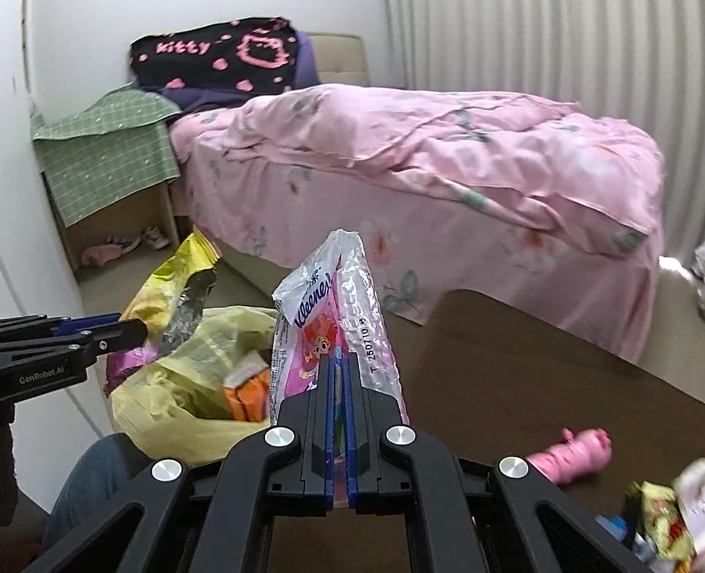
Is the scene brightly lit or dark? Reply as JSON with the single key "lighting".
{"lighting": "bright"}
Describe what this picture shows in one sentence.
A black robot gripper holds up a crinkled plastic wrapper in a bedroom, with a yellowish plastic bag and a second gripper to the left, a brown surface with small items to the right, and a bed with pink floral bedding behind.
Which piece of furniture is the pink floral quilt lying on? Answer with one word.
Bed
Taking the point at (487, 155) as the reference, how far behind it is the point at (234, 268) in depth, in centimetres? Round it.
89
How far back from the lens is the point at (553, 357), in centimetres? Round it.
36
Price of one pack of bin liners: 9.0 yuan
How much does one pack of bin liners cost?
9.0 yuan
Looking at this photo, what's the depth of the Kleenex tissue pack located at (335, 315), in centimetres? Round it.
14
